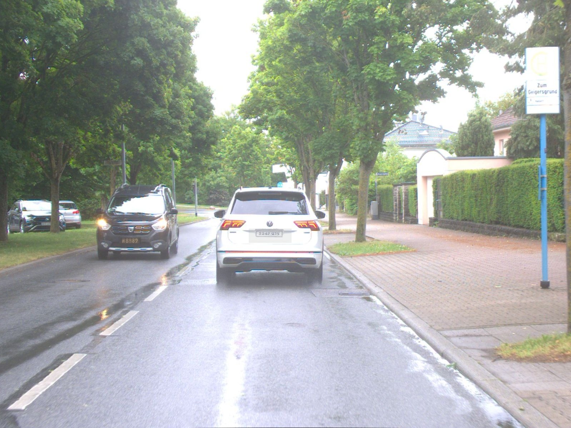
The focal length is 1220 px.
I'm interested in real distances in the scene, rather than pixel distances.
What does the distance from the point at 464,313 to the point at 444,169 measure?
138 feet

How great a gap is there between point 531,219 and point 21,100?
1569 centimetres

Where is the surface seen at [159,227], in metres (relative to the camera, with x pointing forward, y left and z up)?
(29.47, 3.04, -0.33)

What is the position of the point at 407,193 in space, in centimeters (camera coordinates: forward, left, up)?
(6765, -677, 113)

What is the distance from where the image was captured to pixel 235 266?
1969 cm

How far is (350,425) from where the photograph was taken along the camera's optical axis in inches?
315

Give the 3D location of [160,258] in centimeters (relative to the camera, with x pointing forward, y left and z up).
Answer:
(2826, 289, -102)

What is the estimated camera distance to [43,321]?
1414 cm

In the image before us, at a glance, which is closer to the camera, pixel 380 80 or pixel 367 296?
pixel 367 296

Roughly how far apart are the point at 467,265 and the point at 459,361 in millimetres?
11879

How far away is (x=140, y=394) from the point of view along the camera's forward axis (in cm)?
916

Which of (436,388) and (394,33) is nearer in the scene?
(436,388)

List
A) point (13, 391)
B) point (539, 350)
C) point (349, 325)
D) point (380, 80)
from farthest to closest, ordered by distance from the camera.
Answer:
1. point (380, 80)
2. point (349, 325)
3. point (539, 350)
4. point (13, 391)

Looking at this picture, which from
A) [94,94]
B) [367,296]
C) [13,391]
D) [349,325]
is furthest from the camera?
[94,94]

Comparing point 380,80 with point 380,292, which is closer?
point 380,292

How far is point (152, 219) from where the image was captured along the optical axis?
96.1 ft

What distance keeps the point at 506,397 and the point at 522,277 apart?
1051cm

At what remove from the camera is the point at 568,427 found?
7.86 metres

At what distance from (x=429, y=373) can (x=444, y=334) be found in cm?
263

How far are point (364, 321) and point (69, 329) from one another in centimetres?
353

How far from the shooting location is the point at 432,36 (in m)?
36.0

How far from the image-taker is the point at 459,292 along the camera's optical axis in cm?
1744

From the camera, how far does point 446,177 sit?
173 ft
